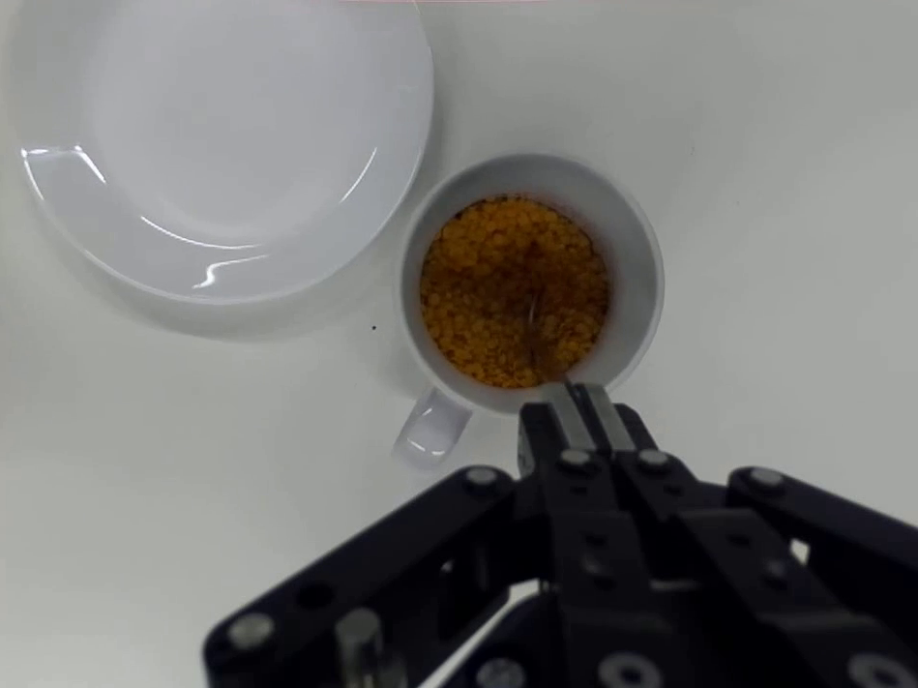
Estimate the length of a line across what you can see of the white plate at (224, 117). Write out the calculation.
Physical size ≈ 18.1 cm
Edge pixels: (20, 151), (422, 151)
Size in pixels = 422 − 20 = 402 px
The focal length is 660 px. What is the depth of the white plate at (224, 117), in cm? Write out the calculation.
Depth = focal length × physical size ÷ size in pixels = 660 × 18.1 ÷ 402 = 29.7 cm
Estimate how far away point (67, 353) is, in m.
0.313
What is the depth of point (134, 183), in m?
0.307
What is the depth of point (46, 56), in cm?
29.9
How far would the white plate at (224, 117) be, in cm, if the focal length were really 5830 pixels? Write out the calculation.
Depth = focal length × physical size ÷ size in pixels = 5830 × 18.1 ÷ 402 = 262.5 cm
